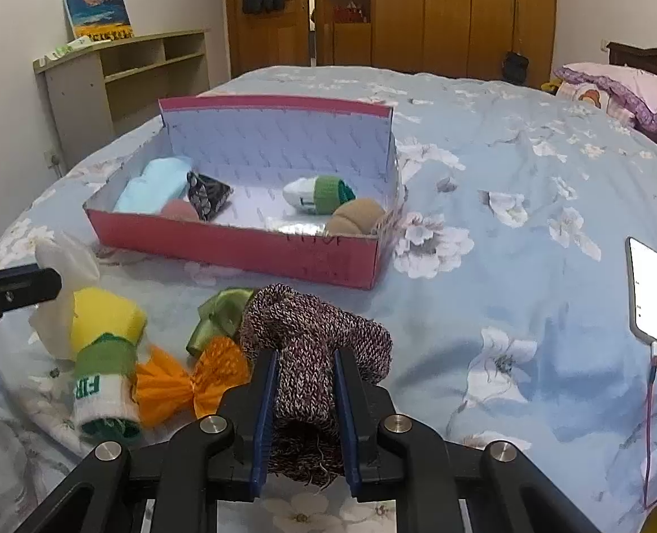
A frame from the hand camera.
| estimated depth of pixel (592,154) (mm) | 583 |
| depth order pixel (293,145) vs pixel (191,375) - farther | pixel (293,145) |
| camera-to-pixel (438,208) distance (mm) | 317 |
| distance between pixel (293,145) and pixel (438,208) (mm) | 172 |
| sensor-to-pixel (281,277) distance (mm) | 272 |
